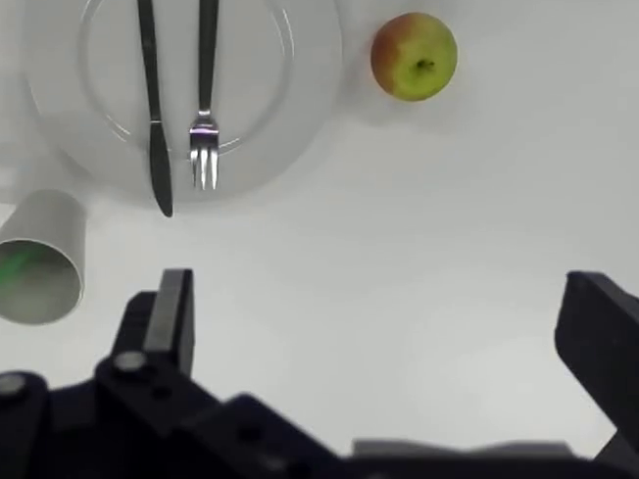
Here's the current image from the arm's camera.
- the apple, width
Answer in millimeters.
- 66 millimeters
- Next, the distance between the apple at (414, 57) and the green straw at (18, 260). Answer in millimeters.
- 367 millimeters
